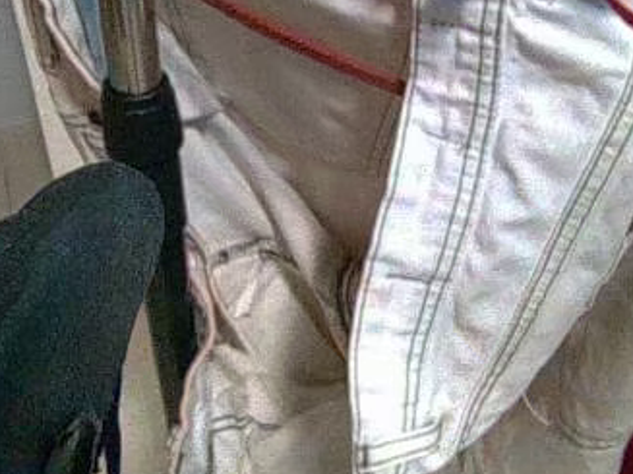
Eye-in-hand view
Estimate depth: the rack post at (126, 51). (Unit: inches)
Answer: I'd estimate 12 in.
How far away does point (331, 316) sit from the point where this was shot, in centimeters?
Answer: It's 45 cm away.
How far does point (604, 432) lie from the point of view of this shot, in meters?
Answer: Around 0.45 m.
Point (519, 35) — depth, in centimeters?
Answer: It's roughly 28 cm from the lens.
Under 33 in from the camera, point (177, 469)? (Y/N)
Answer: Y
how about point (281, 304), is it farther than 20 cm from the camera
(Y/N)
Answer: Y
